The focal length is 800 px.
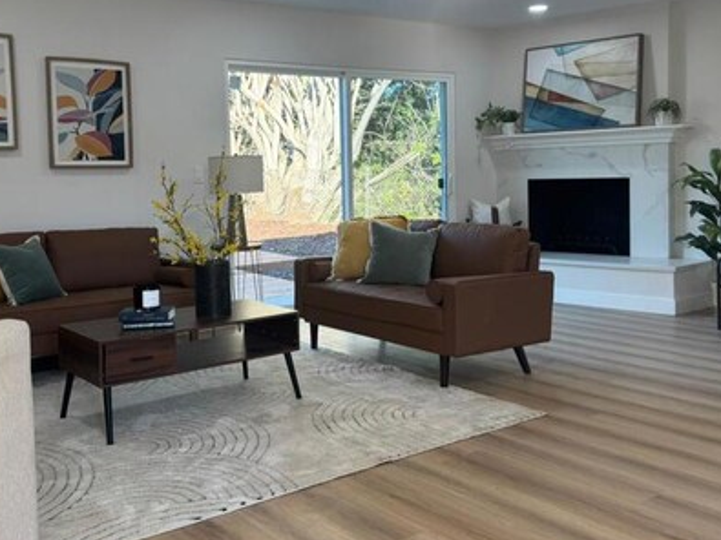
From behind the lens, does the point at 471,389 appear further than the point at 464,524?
Yes

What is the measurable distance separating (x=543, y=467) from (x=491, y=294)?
4.27ft

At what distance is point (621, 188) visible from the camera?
7.42 m

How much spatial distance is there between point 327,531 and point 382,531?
0.61 feet

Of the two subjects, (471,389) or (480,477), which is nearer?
(480,477)

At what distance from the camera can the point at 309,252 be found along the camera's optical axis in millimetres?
7027

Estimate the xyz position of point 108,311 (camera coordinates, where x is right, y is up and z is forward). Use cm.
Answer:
(-150, -25, 467)

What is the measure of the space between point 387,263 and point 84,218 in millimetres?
2207

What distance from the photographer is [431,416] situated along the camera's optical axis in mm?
3996

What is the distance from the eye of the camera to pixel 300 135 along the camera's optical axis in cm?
683

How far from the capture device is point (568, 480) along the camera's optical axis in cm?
323

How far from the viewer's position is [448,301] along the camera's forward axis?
4.34 meters

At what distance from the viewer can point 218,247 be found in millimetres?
4142

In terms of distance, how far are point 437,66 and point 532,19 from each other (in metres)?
0.97

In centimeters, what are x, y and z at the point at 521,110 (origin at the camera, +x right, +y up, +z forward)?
(159, 160, 800)

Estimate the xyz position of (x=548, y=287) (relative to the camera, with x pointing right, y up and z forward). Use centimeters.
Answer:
(108, -9, 475)

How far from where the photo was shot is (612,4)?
273 inches

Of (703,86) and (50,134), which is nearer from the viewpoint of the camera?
(50,134)

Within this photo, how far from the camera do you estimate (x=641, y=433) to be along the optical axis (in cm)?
378

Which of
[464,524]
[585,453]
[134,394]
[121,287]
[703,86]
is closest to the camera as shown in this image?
[464,524]

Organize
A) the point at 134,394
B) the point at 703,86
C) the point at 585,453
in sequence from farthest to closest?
the point at 703,86
the point at 134,394
the point at 585,453

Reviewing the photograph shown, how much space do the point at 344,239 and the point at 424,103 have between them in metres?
2.83

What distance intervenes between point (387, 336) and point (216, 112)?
2.52 m
